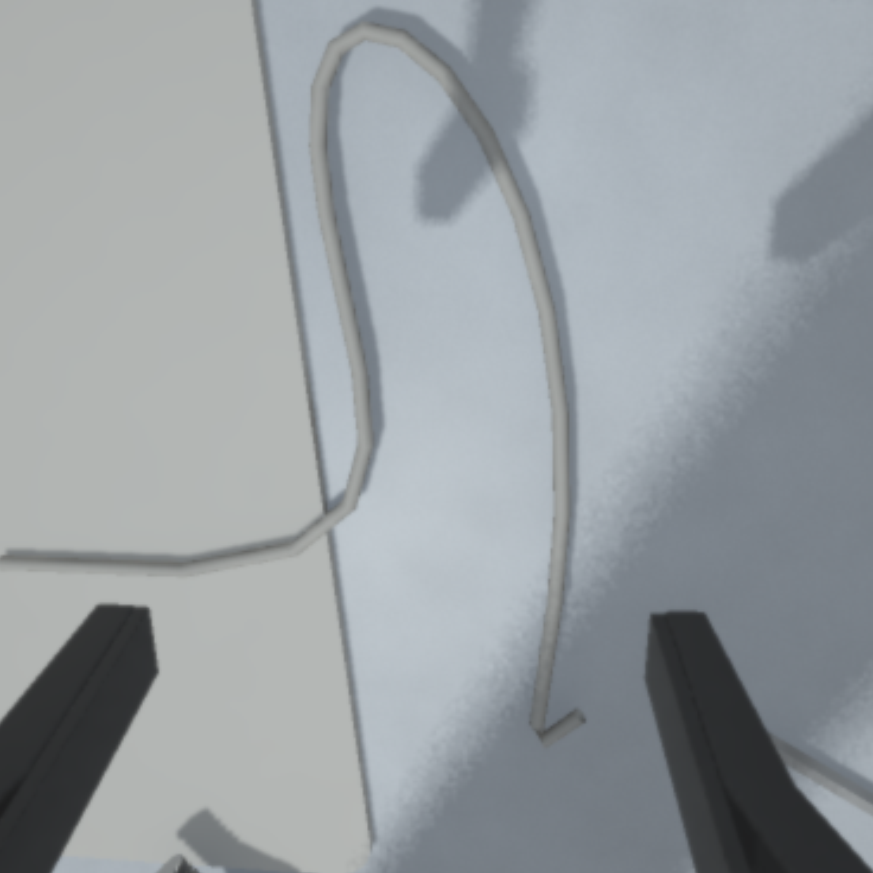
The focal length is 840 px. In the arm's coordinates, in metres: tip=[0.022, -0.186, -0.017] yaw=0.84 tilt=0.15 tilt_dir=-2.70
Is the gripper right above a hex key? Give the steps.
Hex key: at (829, 779)
Where the gripper would land: (487, 423)
Gap right in the picture ≈ 0.080 m
Gap up in the picture ≈ -0.079 m
Picture right, in the arm's axes = (cos(yaw), sin(yaw)) = (cos(0.84), sin(0.84)) = (0.667, 0.745)
Picture up, in the arm's axes = (-sin(yaw), cos(yaw)) = (-0.745, 0.667)
Move = gap right × picture right + gap up × picture up = 0.080 × (0.667, 0.745) + (-0.079) × (-0.745, 0.667) = (0.112, 0.007) m
Goal = tip + move = (0.022, -0.186) + (0.112, 0.007) = (0.134, -0.179) m
Length of the move = √(0.112² + 0.007²) = 0.112 m
Lined up (within 0.02 m)? 0.112 ≥ 0.02, so no
